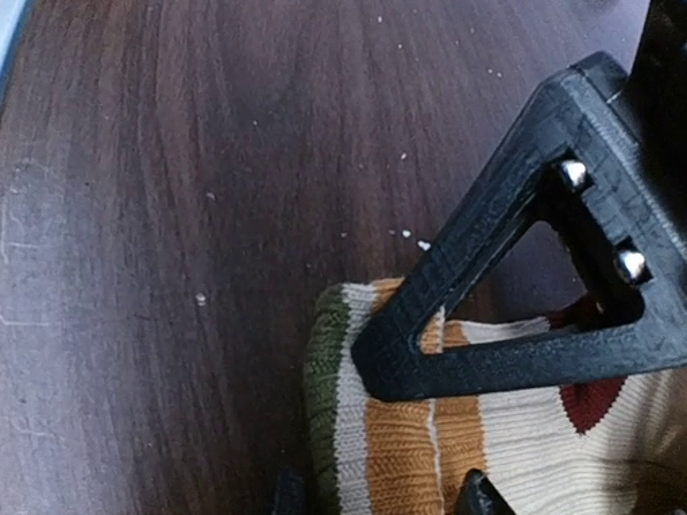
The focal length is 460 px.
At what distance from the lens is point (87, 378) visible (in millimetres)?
89

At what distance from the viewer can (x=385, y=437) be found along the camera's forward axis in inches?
3.76

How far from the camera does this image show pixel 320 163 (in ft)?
0.444

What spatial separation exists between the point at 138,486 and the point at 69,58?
11.8 centimetres

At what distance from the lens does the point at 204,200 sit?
4.57 inches

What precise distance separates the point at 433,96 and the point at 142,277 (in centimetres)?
12.6

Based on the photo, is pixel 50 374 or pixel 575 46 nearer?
pixel 50 374

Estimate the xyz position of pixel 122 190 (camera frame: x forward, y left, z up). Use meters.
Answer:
(0.107, 0.057, 0.017)

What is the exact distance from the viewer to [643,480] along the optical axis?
0.133 meters

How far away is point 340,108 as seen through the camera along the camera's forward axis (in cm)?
14.7

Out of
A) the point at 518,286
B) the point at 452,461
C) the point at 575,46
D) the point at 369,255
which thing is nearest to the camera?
the point at 452,461

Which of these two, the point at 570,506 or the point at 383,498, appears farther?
the point at 570,506

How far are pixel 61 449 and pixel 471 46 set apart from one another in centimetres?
22.0

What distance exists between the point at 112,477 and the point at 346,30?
6.51 inches

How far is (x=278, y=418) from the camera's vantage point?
0.104 m

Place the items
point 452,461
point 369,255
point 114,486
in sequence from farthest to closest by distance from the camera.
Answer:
point 369,255, point 452,461, point 114,486

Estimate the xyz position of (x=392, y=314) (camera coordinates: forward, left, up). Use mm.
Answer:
(100, -11, -13)

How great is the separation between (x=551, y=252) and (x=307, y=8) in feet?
0.442

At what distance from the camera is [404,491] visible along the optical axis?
0.090m

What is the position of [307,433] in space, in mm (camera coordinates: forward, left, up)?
(106, 9, -43)

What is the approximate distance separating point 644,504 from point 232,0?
24.6cm

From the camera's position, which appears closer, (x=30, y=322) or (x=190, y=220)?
(x=30, y=322)

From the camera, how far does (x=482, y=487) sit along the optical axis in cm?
7.9
